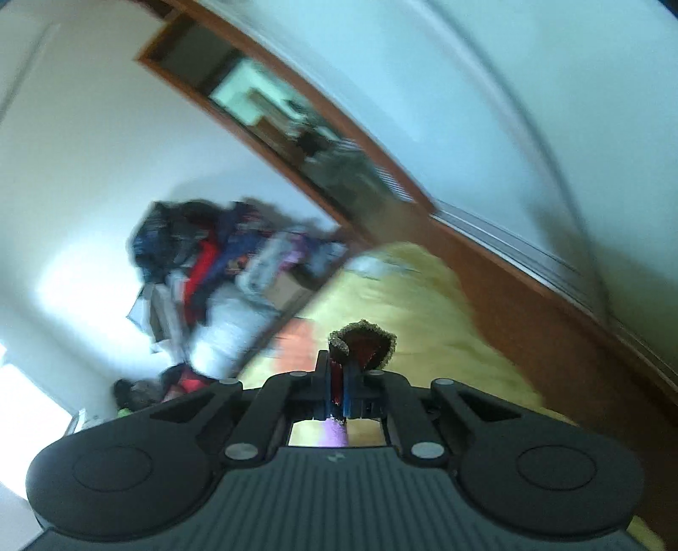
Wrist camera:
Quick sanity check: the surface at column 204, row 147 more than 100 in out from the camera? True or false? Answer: false
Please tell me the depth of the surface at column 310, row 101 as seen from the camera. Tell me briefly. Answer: Approximately 35.5 in.
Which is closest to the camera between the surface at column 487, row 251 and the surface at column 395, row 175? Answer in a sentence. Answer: The surface at column 487, row 251 is nearer the lens.
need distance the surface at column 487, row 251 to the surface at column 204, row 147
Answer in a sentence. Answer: That's roughly 73.2 in.
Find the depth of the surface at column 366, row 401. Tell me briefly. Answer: About 3.6 in.
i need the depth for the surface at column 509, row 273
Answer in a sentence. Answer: I'd say 29.6 in.
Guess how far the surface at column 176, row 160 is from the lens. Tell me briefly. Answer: About 72.2 in from the camera.
